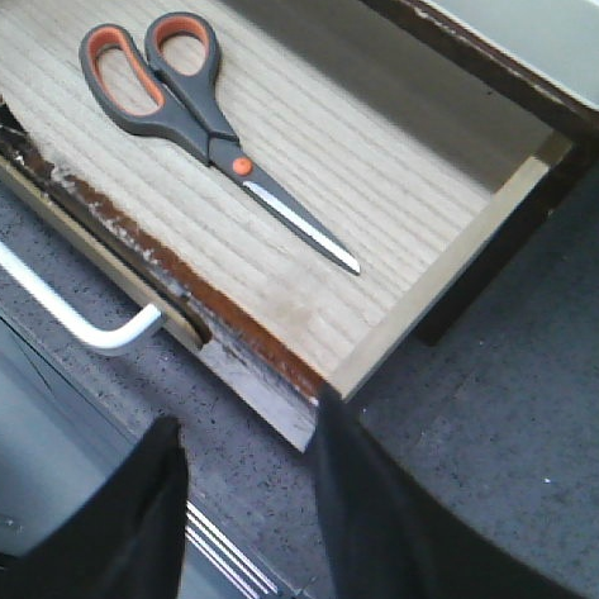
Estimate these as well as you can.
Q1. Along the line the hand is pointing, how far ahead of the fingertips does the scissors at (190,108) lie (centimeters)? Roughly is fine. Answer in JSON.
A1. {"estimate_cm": 24}

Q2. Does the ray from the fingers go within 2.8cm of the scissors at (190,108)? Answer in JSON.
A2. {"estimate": false}

